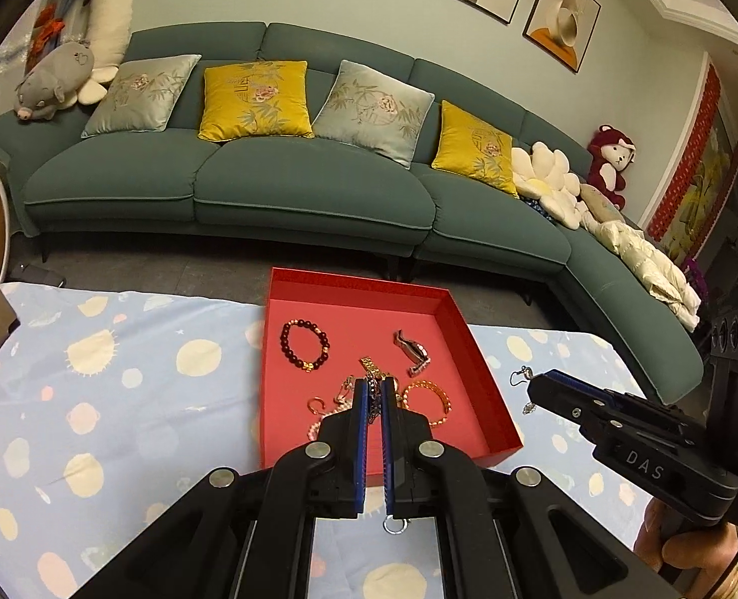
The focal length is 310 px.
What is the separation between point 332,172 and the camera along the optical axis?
2.772 ft

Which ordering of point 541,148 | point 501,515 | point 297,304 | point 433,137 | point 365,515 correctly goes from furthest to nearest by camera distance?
1. point 541,148
2. point 433,137
3. point 297,304
4. point 365,515
5. point 501,515

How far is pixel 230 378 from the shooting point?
280 mm

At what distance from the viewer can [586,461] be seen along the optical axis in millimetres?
306

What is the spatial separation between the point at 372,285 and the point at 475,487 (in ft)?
1.126

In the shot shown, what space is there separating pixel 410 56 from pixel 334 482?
1.670 m

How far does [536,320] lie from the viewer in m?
1.288

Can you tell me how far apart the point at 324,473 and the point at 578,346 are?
2.030 ft

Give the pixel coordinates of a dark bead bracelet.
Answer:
(305, 344)

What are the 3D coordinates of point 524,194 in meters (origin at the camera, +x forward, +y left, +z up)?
(1.242, -0.706, 0.491)

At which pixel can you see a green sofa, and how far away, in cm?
[295, 187], 77.7 cm

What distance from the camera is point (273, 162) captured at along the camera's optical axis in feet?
2.637

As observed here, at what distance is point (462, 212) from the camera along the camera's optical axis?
3.112 feet

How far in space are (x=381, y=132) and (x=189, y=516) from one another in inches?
48.27

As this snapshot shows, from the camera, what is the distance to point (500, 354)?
42.7 cm

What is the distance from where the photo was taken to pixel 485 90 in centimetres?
126.4

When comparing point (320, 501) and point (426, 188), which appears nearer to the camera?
point (320, 501)

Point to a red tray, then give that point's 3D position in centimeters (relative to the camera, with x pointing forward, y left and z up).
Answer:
(495, 407), at (30.0, -13.6, -11.5)

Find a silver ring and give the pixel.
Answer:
(393, 526)

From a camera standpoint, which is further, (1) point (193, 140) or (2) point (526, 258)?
(2) point (526, 258)

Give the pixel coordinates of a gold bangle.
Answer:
[427, 409]

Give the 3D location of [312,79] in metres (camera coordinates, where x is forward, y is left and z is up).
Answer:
(1.048, 0.240, 0.921)
